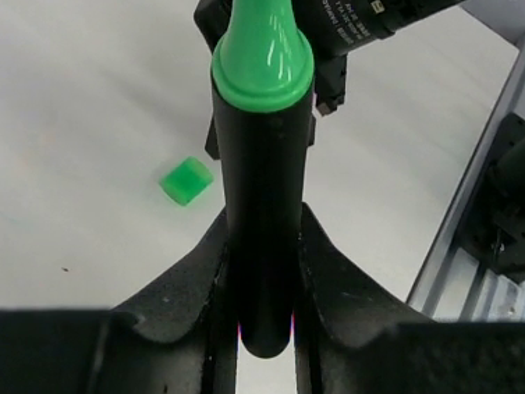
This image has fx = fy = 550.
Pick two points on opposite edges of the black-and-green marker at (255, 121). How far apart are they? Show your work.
Real span ≈ 1.6 cm
Edge pixels: (215, 121), (311, 121)
Apparent span = 311 − 215 = 96 px
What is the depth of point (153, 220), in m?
0.385
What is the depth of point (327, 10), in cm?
28.0
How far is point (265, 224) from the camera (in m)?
0.101
